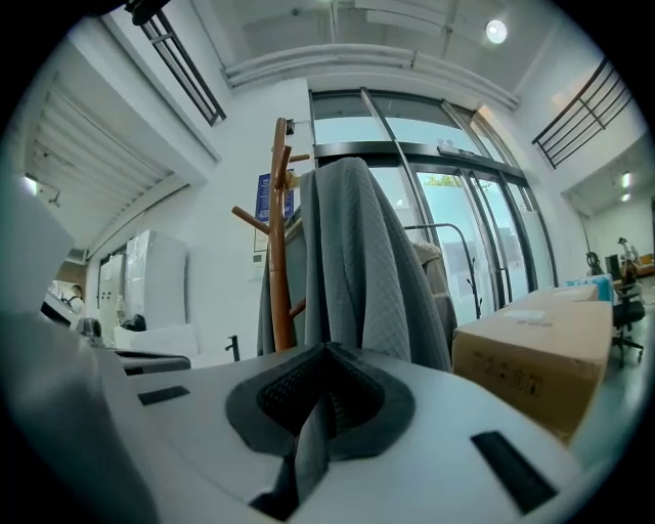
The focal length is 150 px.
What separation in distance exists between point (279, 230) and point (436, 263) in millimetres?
739

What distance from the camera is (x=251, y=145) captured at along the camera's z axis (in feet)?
4.028

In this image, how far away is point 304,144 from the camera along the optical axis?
1160 mm

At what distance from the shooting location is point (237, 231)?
104.7cm

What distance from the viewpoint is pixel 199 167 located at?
104.8cm

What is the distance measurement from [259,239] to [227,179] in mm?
769

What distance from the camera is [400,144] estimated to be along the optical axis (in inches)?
54.87

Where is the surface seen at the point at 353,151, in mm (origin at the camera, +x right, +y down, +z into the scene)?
(274, -1195, 1395)

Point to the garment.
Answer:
[352, 267]

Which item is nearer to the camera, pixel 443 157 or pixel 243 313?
pixel 243 313

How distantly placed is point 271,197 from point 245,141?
5.459ft

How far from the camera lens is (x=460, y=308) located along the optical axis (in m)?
1.143

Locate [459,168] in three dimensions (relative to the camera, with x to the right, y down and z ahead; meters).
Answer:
(1.598, -1.189, 1.355)

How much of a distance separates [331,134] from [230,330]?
232.5cm

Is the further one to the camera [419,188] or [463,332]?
[419,188]

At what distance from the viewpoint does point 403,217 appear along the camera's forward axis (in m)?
1.348

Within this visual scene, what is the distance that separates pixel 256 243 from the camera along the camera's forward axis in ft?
3.320

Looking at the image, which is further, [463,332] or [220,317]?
[220,317]
